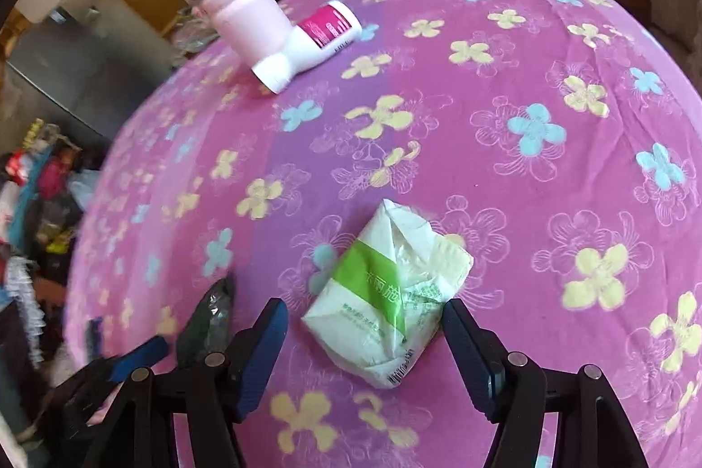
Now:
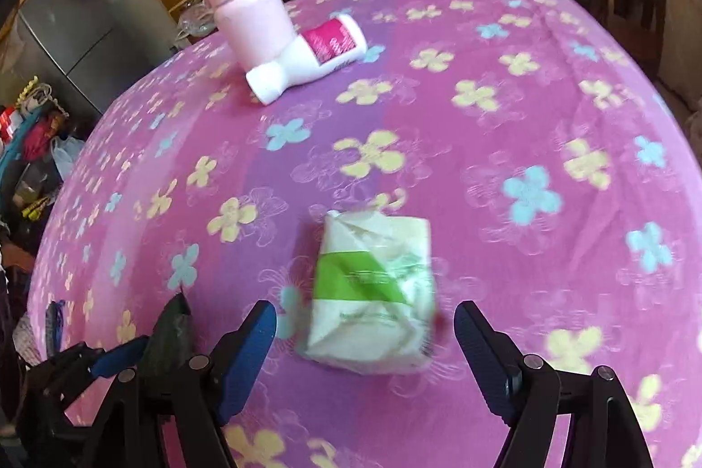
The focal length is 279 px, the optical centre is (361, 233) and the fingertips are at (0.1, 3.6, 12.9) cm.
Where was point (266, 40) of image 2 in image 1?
[266, 36]
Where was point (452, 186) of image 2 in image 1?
[460, 133]
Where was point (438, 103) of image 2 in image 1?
[436, 63]
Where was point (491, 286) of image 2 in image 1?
[511, 215]
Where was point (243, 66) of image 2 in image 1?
[248, 64]
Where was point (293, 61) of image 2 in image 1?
[296, 50]
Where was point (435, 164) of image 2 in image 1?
[441, 116]
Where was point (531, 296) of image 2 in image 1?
[553, 219]
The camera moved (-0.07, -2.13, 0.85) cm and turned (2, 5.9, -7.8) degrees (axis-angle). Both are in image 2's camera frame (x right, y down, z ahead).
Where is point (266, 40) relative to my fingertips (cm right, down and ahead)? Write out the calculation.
Match in image 1: (266, 36)
Lens distortion: too large to triangulate
Estimated depth: about 20.6 cm
Right of the camera: about -8.9 cm
Down from the camera: about -18.2 cm
Offset = (right, down, depth) - fingertips = (-8.9, -18.2, 20.6) - (0.1, 3.6, 12.9) = (-9.0, -21.8, 7.7) cm
Between the fingers? no
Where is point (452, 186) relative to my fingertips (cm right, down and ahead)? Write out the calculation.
Match in image 1: (460, 133)
Lens distortion: too large to triangulate
Estimated depth: about 15.3 cm
Right of the camera: about 5.2 cm
Down from the camera: about -2.7 cm
Offset = (right, down, depth) - fingertips = (5.2, -2.7, 15.3) - (0.1, 3.6, 12.9) = (5.1, -6.3, 2.4) cm
Between the fingers? no
